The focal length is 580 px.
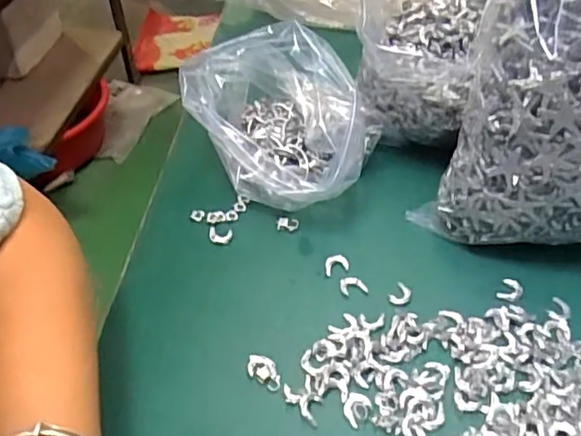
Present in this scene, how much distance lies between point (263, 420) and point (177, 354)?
0.07 meters

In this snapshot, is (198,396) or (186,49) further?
(186,49)

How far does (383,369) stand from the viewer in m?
0.37

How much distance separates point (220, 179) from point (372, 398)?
21.1 cm

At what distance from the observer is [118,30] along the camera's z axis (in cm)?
176.6

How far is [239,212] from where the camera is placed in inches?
18.48

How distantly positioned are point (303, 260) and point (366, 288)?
0.05 metres

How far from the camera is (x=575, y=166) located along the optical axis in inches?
13.99

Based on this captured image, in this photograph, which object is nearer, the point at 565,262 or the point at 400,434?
the point at 400,434

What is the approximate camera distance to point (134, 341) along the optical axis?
38.0cm

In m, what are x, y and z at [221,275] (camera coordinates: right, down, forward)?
(-0.050, 0.041, 0.420)

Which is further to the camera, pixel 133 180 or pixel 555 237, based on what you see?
pixel 133 180

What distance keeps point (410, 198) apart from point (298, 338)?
16.7cm

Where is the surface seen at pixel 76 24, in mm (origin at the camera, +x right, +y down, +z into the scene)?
(-665, -599, 1755)

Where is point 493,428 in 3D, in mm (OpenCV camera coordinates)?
(115, 119, 339)

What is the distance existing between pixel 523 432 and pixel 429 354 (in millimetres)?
68

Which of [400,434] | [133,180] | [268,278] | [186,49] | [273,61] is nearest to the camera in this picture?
[400,434]

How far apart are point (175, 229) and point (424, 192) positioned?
0.21 m

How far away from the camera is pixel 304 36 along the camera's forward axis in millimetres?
462

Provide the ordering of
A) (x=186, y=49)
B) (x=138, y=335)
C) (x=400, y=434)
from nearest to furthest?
(x=400, y=434) < (x=138, y=335) < (x=186, y=49)

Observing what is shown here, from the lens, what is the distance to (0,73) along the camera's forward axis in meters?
1.51

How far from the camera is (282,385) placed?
1.183 feet

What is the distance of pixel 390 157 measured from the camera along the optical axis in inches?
20.61
